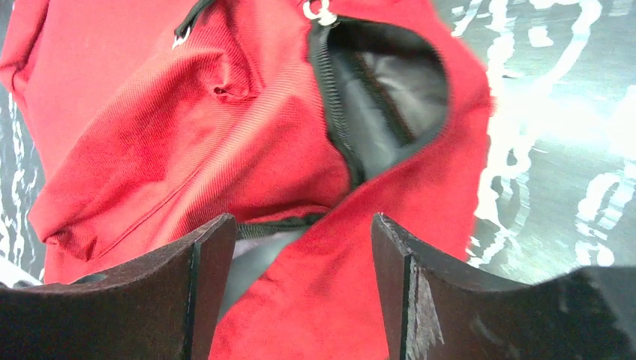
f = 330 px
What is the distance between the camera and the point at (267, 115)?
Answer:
The point at (267, 115) sits about 16.6 centimetres away.
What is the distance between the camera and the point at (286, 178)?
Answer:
The point at (286, 178) sits about 18.1 centimetres away.
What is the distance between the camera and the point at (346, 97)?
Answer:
The point at (346, 97) sits about 21.7 centimetres away.
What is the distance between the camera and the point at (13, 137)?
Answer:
The point at (13, 137) sits about 42.4 centimetres away.
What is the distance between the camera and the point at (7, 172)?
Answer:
The point at (7, 172) sits about 44.4 centimetres away.
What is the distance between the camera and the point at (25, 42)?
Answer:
The point at (25, 42) sits about 29.7 centimetres away.
